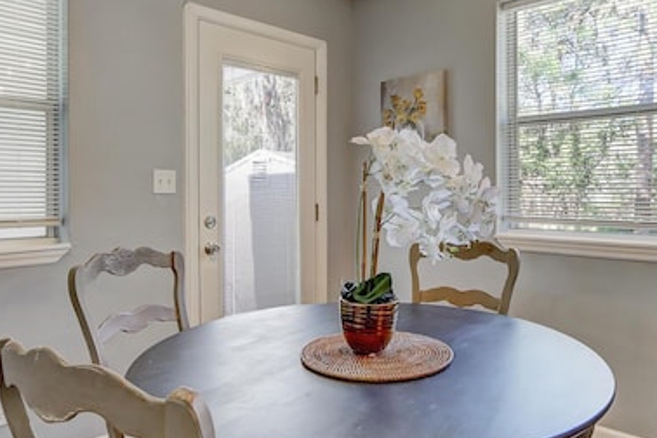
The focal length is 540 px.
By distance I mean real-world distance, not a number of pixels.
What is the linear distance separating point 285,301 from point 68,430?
123 centimetres

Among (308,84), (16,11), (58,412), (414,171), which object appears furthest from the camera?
(308,84)

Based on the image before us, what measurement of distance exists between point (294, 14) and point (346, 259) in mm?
1544

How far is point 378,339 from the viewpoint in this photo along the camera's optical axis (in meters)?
1.32

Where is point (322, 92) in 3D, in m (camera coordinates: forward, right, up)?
(3.32, -0.03, 0.78)

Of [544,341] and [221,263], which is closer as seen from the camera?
[544,341]

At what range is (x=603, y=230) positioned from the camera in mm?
2423

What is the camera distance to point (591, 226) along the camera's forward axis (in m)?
2.46

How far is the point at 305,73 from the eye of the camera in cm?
324

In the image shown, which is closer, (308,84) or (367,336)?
(367,336)

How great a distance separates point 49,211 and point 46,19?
2.63 ft

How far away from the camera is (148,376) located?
1252 mm

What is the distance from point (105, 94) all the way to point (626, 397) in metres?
2.66

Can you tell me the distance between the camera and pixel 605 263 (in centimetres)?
237

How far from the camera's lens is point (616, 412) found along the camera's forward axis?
2.40 m

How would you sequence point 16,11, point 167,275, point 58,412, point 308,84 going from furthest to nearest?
point 308,84
point 167,275
point 16,11
point 58,412

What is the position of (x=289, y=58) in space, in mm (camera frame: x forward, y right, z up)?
(3147, -220, 941)

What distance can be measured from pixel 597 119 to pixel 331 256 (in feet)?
5.73

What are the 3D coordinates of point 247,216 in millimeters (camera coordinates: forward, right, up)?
(3026, -433, 20)

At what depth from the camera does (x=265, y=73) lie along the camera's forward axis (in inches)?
121

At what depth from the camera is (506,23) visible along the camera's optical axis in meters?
2.73

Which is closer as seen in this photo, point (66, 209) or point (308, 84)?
point (66, 209)

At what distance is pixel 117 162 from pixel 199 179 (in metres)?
0.41
